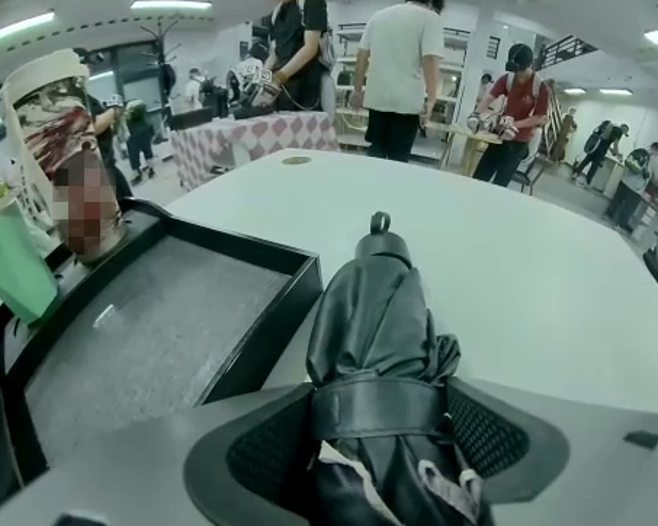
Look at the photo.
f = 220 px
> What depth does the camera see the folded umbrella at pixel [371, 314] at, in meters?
0.095m
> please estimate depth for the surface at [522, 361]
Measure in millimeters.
106mm
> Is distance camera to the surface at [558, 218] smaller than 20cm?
No
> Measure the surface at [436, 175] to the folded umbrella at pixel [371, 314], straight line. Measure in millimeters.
381mm
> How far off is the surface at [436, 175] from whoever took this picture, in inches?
14.5in
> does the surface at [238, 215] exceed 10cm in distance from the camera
Yes
